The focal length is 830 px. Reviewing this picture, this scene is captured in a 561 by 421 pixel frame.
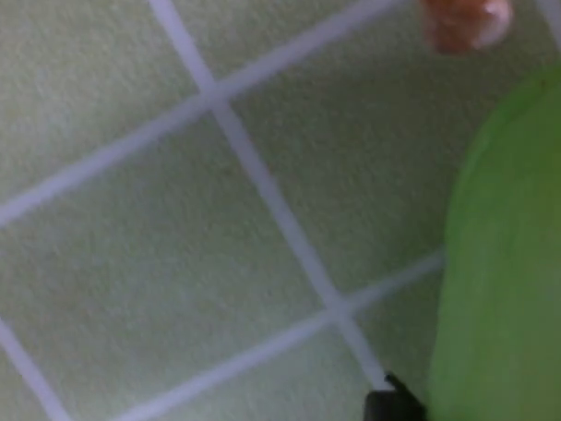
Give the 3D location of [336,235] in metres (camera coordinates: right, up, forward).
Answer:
(0.009, -0.004, 0.128)

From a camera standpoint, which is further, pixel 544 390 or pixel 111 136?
pixel 111 136

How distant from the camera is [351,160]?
0.409ft

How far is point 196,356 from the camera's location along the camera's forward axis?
0.13 m

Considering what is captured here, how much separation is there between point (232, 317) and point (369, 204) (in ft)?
0.09

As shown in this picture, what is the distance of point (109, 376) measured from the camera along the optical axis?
0.435ft

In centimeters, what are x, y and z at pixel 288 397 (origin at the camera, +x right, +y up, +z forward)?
(0.1, -3.0, 13.5)

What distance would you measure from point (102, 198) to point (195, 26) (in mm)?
29

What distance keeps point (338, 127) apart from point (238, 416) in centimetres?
5.0

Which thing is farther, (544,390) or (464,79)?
(464,79)

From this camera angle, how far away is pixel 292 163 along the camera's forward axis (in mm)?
125

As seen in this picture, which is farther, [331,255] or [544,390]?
[331,255]

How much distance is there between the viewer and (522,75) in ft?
0.40

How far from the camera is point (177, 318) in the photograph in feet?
0.43

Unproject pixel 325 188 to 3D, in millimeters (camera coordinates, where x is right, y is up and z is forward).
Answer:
(7, 3, 126)

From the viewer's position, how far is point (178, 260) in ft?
0.42

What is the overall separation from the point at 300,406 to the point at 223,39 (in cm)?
6.0

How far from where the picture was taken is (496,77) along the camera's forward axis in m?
0.12

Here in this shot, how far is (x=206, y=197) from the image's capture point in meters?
0.12

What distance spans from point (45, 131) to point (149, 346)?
0.04 meters

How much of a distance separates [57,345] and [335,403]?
46 millimetres
